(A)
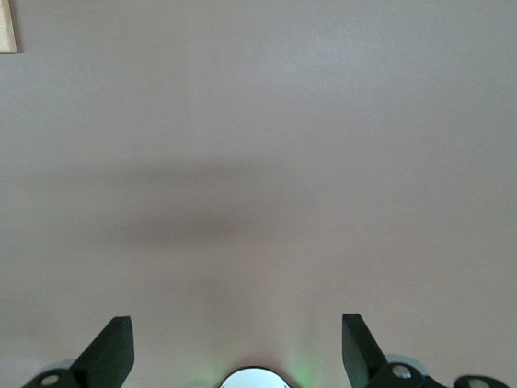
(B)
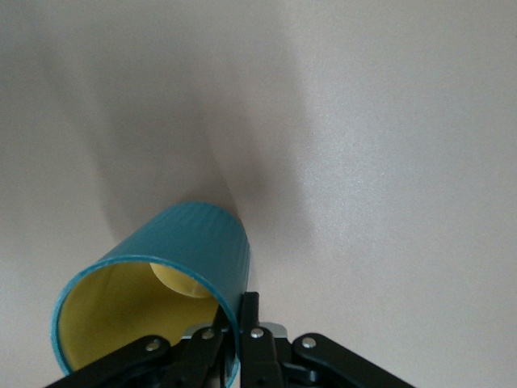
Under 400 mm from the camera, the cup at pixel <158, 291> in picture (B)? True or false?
True.

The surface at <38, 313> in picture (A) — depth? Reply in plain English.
699 mm, roughly.

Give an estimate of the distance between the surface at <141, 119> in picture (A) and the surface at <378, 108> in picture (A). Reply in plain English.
approx 395 mm

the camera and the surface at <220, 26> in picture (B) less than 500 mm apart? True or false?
True.

